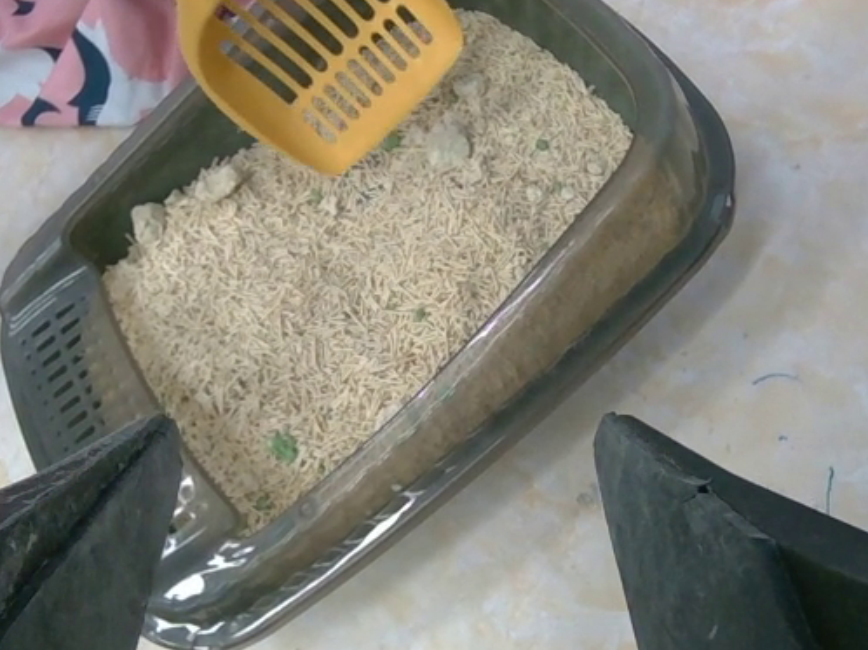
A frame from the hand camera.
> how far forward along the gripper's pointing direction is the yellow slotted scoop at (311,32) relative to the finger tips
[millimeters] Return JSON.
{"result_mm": 244}
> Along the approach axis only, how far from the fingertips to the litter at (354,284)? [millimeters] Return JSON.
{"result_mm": 202}
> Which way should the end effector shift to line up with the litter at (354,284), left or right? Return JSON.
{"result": "left"}
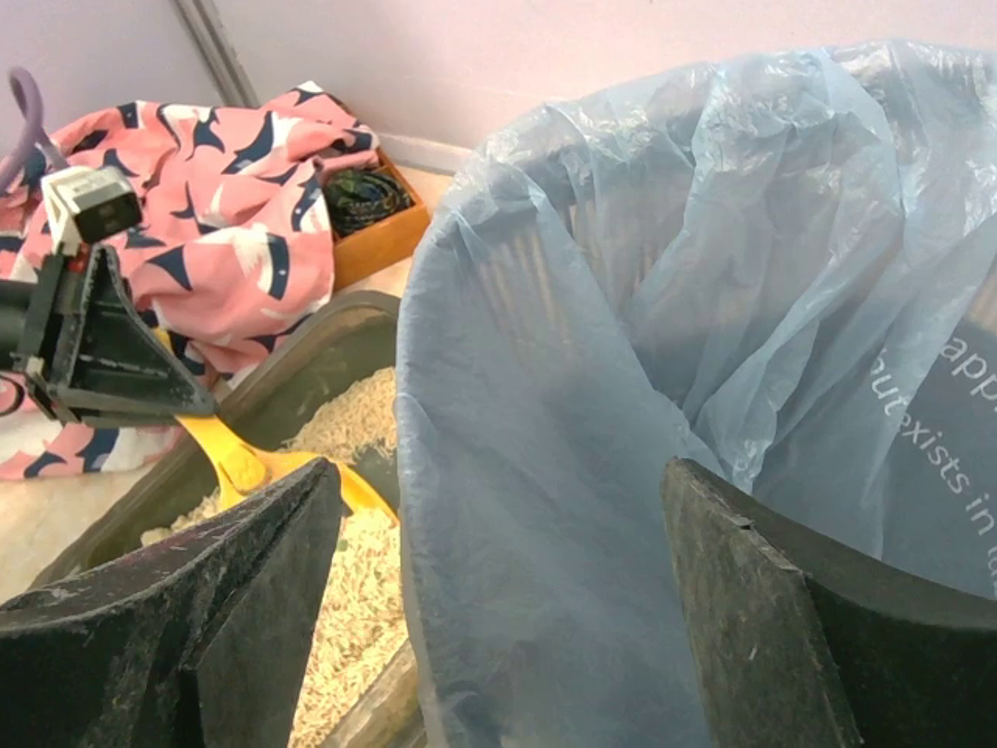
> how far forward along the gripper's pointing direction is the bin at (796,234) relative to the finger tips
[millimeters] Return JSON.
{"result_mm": 105}
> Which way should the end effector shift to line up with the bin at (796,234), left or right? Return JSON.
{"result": "right"}
